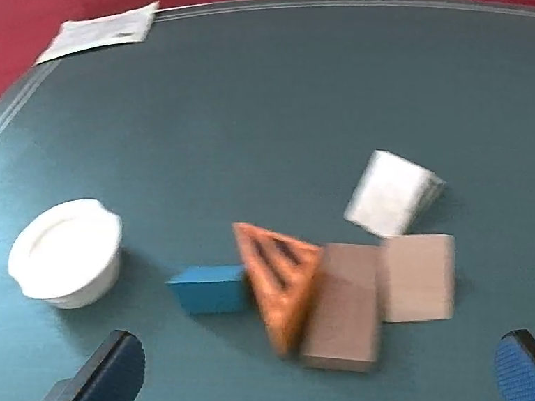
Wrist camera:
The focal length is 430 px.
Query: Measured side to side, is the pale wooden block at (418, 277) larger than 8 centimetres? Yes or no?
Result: No
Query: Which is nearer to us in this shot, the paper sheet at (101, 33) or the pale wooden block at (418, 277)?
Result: The pale wooden block
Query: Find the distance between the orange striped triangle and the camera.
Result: 17.0 centimetres
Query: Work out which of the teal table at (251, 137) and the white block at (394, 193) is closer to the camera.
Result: The white block
